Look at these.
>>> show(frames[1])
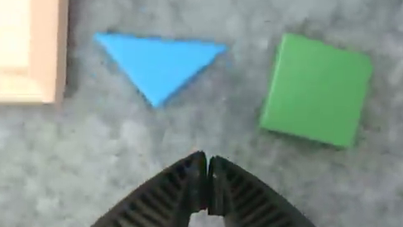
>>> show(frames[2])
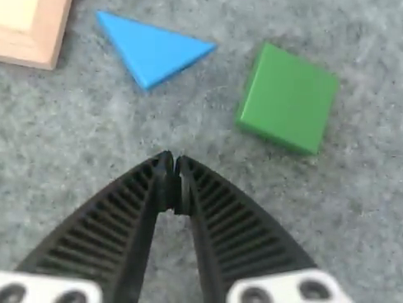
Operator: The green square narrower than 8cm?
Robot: yep
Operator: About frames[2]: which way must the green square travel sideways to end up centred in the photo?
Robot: left
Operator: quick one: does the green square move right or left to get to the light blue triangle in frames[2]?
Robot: left
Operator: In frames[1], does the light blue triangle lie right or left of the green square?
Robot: left
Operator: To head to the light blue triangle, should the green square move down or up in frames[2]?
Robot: up
